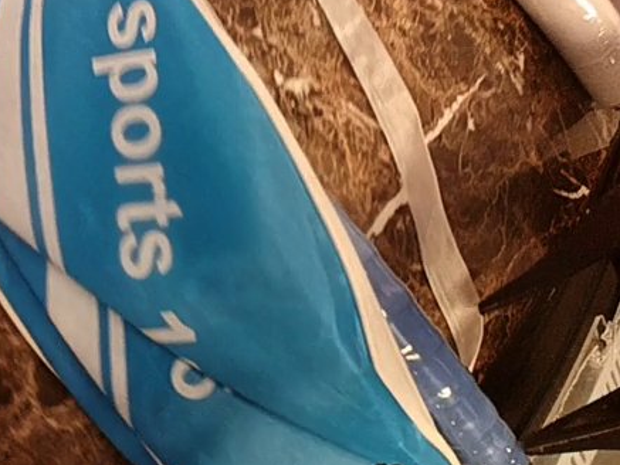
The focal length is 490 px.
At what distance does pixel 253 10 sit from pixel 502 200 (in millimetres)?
170

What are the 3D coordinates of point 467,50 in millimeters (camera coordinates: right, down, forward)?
(103, -116, 288)

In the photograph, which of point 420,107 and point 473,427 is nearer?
point 473,427

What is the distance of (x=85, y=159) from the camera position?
0.409 ft

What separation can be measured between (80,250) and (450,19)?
268 millimetres

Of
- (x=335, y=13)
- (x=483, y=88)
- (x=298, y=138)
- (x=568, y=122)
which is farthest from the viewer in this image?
(x=568, y=122)

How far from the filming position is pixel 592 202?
32.8 cm

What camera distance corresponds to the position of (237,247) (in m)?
0.132

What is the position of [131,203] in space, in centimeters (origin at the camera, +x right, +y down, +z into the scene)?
(-4.9, -0.8, 12.7)

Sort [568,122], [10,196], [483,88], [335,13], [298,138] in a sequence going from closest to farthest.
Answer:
[10,196], [298,138], [335,13], [483,88], [568,122]

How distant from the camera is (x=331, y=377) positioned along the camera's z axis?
13.8 cm

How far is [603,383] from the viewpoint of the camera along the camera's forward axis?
286 millimetres

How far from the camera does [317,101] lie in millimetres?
215

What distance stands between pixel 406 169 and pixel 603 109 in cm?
28.5

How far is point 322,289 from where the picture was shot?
0.136 meters

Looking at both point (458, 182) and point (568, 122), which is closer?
point (458, 182)

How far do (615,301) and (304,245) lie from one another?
11.74 inches

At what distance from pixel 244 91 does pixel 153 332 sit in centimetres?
7.3

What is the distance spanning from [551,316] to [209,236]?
0.746 feet

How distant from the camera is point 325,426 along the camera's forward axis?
0.470ft

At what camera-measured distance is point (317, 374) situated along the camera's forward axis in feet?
0.453

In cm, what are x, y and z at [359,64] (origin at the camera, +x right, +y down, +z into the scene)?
(2.6, -8.4, 23.5)

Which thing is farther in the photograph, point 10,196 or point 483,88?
point 483,88
